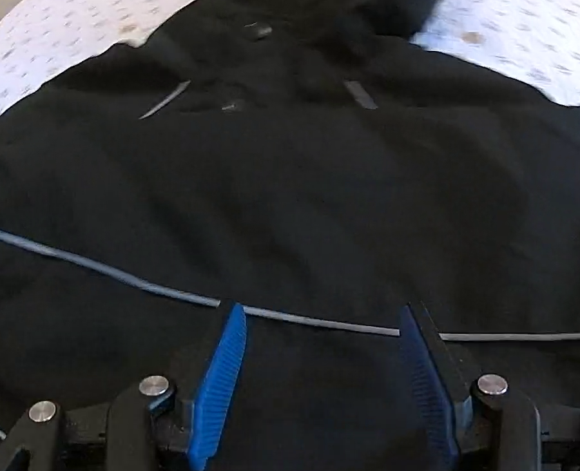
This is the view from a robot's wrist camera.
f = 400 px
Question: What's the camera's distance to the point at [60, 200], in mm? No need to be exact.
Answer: Looks like 223 mm.

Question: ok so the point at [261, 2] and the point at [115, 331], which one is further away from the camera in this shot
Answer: The point at [261, 2] lies farther out.

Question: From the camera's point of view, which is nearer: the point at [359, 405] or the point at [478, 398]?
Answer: The point at [478, 398] is the nearer one.

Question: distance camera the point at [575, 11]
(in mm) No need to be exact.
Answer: The depth is 304 mm.

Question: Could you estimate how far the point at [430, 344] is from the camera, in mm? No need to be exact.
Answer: 89 mm, roughly.

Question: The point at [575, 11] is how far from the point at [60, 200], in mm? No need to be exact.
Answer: I'd say 526 mm.

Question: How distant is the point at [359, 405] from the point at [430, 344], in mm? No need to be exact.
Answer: Around 77 mm, point to point.

